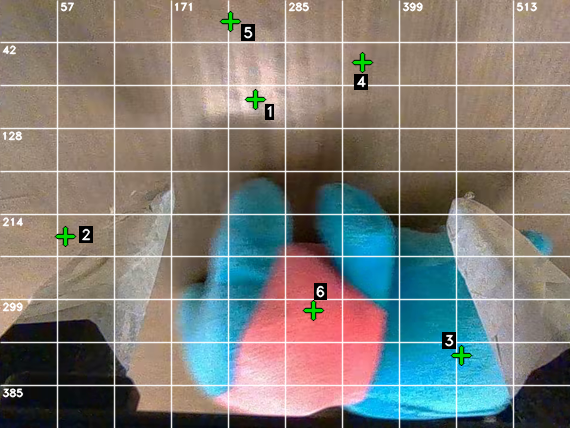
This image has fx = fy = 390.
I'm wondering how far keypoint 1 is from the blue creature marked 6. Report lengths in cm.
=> About 7.8 cm.
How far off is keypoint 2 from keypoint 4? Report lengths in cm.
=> About 14.1 cm.
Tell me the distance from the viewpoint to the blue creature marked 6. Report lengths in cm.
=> About 13.9 cm.
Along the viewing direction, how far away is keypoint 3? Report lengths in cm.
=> About 15.5 cm.
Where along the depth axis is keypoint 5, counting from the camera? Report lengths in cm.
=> About 11.5 cm.
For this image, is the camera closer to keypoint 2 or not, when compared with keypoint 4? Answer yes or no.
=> No.
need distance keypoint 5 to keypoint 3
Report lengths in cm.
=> About 14.9 cm.
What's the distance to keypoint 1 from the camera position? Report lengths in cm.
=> About 13.7 cm.
